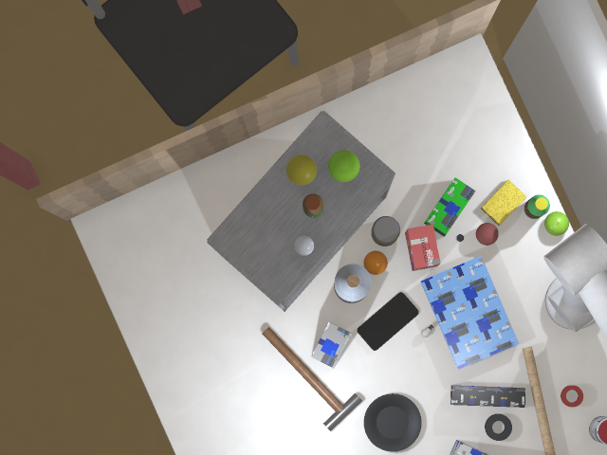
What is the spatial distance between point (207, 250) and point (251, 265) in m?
0.637

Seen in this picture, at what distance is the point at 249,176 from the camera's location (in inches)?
179.90

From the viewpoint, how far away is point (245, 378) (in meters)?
4.535

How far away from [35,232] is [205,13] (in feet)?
3.021

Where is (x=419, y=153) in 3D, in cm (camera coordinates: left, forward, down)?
(-29.3, 456.8, -18.8)

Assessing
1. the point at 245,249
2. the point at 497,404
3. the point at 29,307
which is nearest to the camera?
the point at 245,249

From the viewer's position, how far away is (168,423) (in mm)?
4530

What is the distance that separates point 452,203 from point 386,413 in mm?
550

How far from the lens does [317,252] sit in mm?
3936

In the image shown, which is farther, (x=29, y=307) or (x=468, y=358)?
(x=29, y=307)

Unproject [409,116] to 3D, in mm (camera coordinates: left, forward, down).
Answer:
(-267, 4575, -281)

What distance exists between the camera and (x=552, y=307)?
4503 mm

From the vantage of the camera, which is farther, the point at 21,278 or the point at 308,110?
the point at 21,278

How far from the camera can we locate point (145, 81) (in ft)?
16.622

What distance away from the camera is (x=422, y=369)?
4.531 m

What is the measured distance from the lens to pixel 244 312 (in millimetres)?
4546

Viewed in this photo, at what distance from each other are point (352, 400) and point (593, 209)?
107.9 cm
